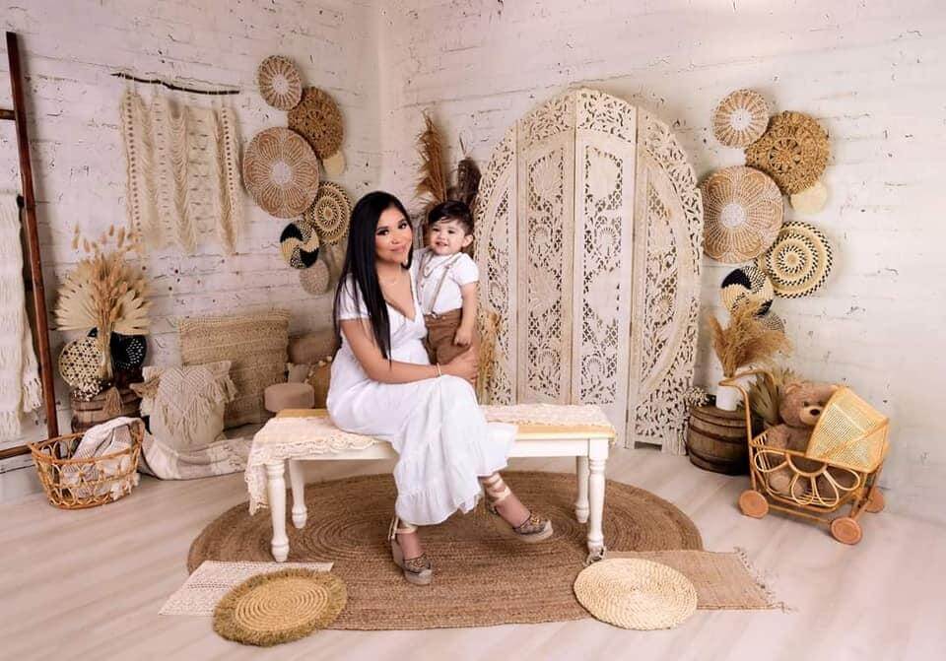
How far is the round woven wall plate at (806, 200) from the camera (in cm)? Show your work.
Opposite edges: (791, 208), (828, 189)
True span ~ 21.1 cm
Span in pixels = sqrt((828 - 791)**2 + (208 - 189)**2) = 42 px
Focal length ~ 670 px
Depth = focal length * true span / span in pixels = 670 * 21.1 / 42 = 336.6 cm
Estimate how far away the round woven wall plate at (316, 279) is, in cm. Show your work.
Opposite edges: (319, 259), (319, 296)
True span ~ 27.0 cm
Span in pixels = 296 - 259 = 37 px
Depth = focal length * true span / span in pixels = 670 * 27.0 / 37 = 488.9 cm
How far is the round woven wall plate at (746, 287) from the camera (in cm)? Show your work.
Opposite edges: (719, 290), (773, 290)
True span ~ 29.4 cm
Span in pixels = 773 - 719 = 54 px
Depth = focal length * true span / span in pixels = 670 * 29.4 / 54 = 364.8 cm
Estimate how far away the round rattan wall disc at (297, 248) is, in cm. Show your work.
Opposite edges: (299, 220), (299, 269)
True span ~ 36.0 cm
Span in pixels = 269 - 220 = 49 px
Depth = focal length * true span / span in pixels = 670 * 36.0 / 49 = 492.2 cm
